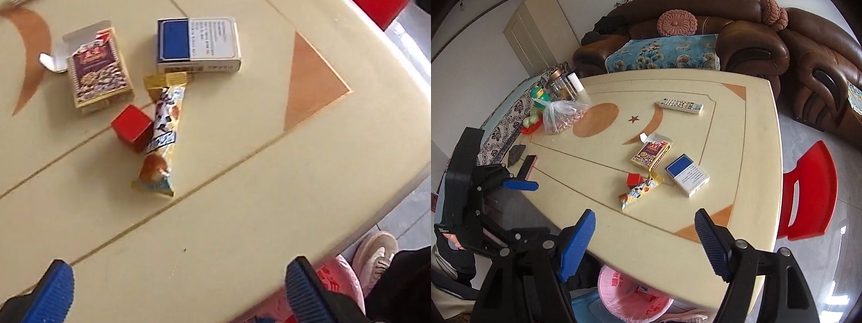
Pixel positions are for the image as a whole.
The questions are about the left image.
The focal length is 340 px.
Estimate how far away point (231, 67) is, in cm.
33.8
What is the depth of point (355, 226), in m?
0.30
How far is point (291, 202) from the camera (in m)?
0.31
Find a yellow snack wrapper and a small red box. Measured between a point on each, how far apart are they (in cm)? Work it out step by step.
Yellow snack wrapper: at (162, 139), depth ≈ 29.6 cm
Small red box: at (131, 129), depth ≈ 30.1 cm
Gap across the image ≈ 3.1 cm
Depth gap = 30.1 − 29.6 = 0.5 cm
Distance = √(gap across the image² + depth gap²) = √(3.1² + 0.5²) = 3.1 cm
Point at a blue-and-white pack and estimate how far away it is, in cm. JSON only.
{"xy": [198, 43], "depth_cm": 33.5}
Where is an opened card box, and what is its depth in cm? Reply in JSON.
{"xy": [100, 71], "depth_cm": 33.2}
